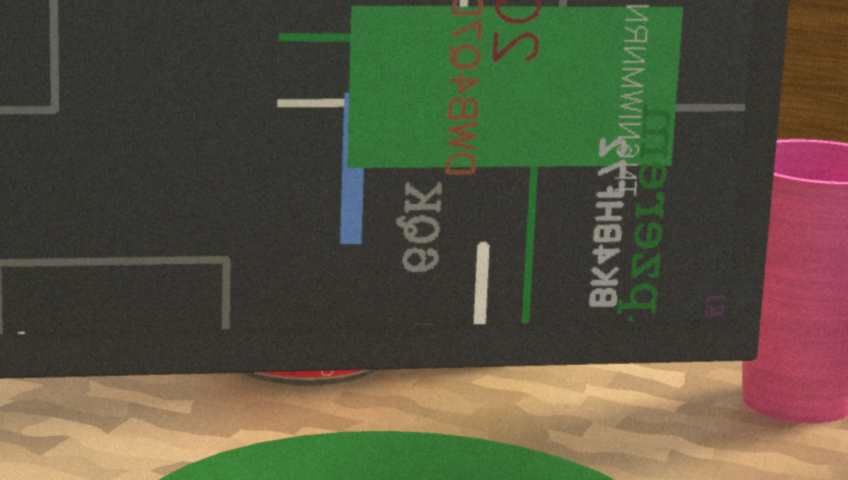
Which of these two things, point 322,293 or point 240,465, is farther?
point 240,465

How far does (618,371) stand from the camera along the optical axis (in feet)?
3.06

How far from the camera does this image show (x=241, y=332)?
1.732 feet

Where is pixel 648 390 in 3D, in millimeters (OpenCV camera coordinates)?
(94, 63, 913)

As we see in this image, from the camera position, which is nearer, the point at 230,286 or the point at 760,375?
the point at 230,286

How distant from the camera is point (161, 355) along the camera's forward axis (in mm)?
526

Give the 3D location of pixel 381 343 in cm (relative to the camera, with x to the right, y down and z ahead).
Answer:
(-1.0, 2.5, 53.5)

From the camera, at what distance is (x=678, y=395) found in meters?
0.91

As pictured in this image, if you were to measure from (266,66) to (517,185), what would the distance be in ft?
0.22

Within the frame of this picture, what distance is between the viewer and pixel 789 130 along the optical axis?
1832mm

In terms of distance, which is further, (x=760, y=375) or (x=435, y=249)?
(x=760, y=375)

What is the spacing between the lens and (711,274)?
0.54m

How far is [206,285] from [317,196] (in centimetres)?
3.4

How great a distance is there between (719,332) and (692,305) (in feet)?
0.04

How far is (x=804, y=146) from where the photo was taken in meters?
0.90

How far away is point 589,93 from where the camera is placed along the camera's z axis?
0.52m

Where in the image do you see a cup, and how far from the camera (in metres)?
(804,289), 0.863 metres

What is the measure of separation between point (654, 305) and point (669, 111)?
5.0cm
